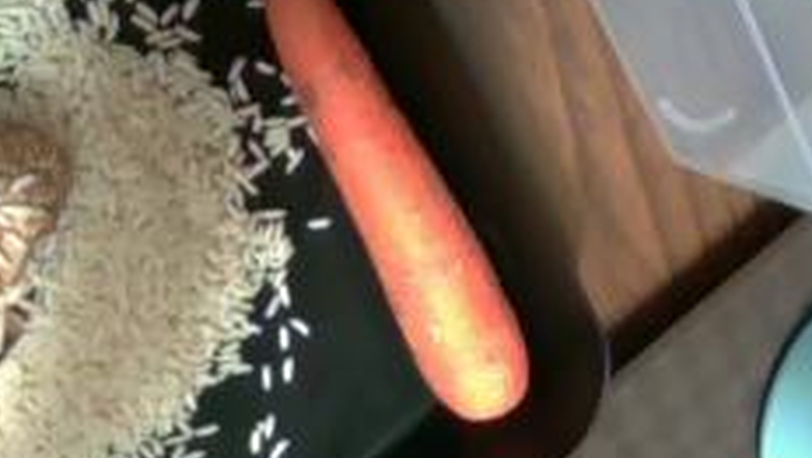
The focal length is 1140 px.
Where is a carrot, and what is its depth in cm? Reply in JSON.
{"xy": [432, 267], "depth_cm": 28.7}
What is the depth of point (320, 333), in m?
0.30
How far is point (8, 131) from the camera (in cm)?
23.5
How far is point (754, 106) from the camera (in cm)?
28.5
